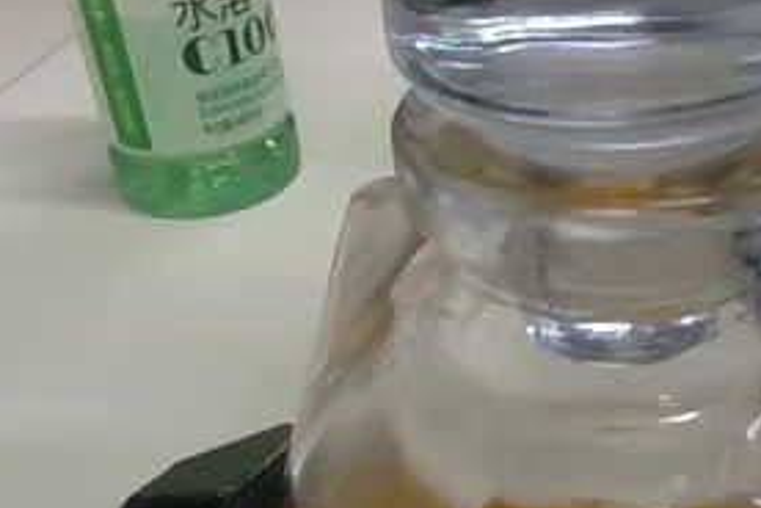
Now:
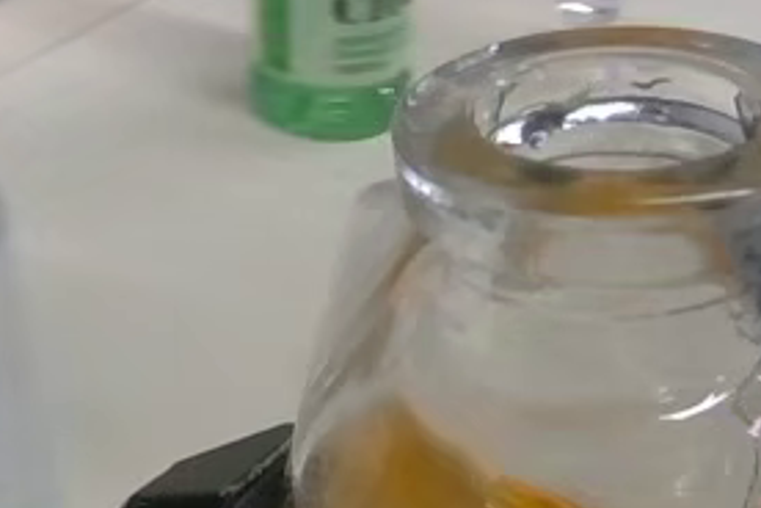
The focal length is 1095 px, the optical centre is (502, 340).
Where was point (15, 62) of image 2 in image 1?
out of view
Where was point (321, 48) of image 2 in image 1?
[181, 109]
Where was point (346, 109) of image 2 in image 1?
[228, 174]
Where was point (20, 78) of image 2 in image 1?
out of view
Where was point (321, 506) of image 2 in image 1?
on the gripper
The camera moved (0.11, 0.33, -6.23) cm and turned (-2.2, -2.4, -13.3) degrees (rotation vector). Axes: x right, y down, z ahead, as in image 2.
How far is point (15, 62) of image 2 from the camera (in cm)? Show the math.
Same point in image 1: out of view, so can't triangulate
Estimated depth ≈ 45.4 cm
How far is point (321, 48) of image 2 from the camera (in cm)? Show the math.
Same point in image 1: (181, 109)
Lens distortion: small
With the camera's turn undone = (181, 109) rotated by (2.2, 2.4, 13.3) degrees = (293, 5)
Disparity in y = 5 - 48 = -43 px
Pixels from centre = 5 - 340 = -335 px
Depth = (focal length * move down - pixels from centre * move ahead) / disparity = (1095 * 0.33 - (-335) * (-6.23)) / (-43) = (361.35 - 2087.05) / (-43) = -1725.7 / (-43) = 40.1 cm
